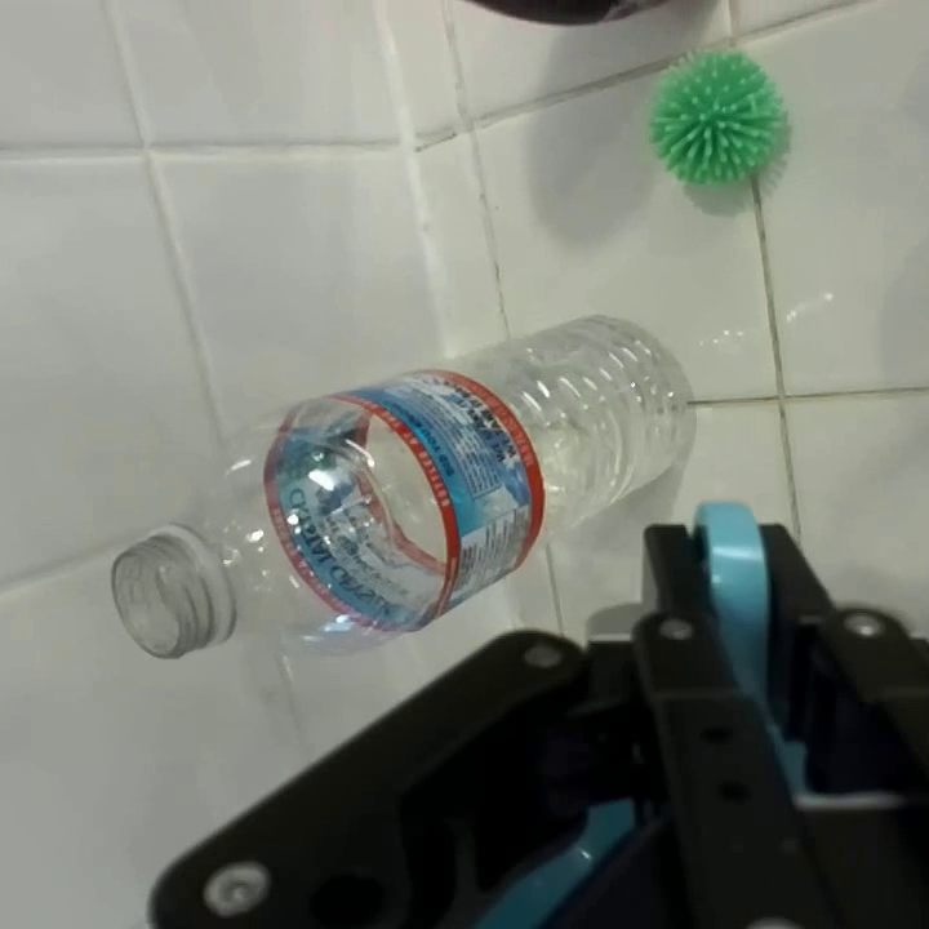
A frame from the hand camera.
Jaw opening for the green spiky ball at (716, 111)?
~1.5 in
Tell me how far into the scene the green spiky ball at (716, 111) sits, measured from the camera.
~10.7 in
